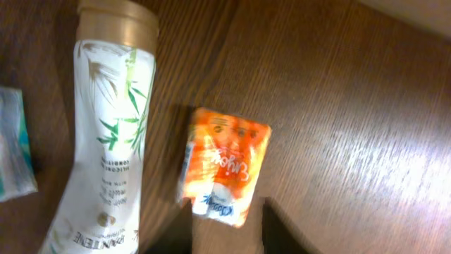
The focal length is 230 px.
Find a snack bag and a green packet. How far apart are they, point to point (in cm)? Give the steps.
Snack bag: at (227, 138), depth ≈ 15.8 cm
Green packet: at (17, 182), depth ≈ 15.9 cm
Gap in the image plane ≈ 15.0 cm
Depth gap = 15.9 - 15.8 = 0.1 cm
Distance = √(gap in the image plane² + depth gap²) = √(15.0² + 0.1²) = 15.0 cm
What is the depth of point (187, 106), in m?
0.18
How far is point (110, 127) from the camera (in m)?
0.14
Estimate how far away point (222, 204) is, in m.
0.16
